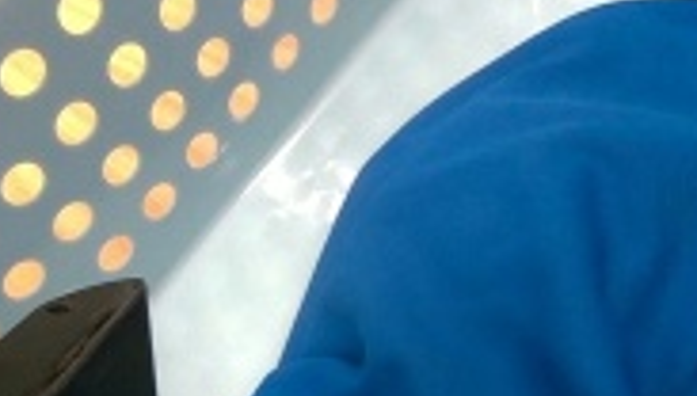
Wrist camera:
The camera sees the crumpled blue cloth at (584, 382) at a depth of 119 mm.
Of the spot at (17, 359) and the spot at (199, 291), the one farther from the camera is the spot at (199, 291).
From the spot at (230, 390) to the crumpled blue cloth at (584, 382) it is 91 mm.
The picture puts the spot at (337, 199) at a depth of 199 mm.
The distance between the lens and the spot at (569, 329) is 124 mm.
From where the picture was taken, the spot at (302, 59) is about 202 mm away.
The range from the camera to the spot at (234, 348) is 189 mm.
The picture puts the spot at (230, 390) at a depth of 184 mm.
